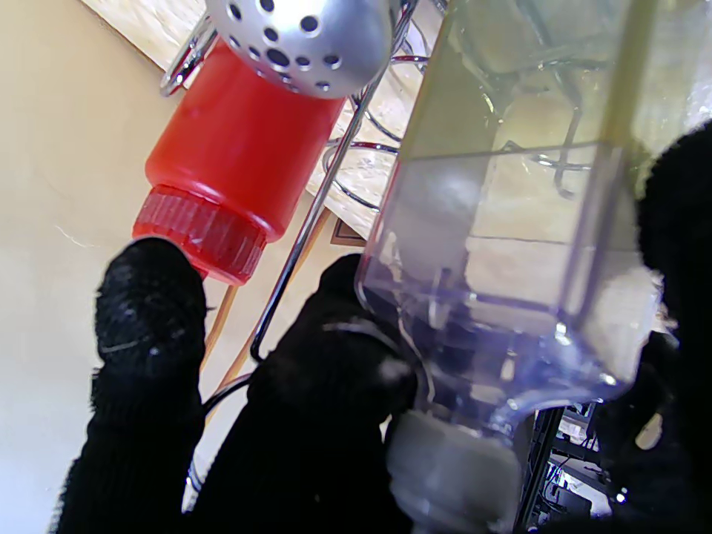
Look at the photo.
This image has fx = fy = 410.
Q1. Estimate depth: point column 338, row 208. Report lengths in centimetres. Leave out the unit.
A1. 44.7

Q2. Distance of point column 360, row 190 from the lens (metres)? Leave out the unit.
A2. 0.396

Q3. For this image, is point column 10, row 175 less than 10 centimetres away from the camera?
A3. no

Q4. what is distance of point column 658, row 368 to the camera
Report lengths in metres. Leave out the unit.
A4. 0.169

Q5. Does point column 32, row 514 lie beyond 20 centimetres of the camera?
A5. yes

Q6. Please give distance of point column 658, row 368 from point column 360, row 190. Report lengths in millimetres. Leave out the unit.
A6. 280

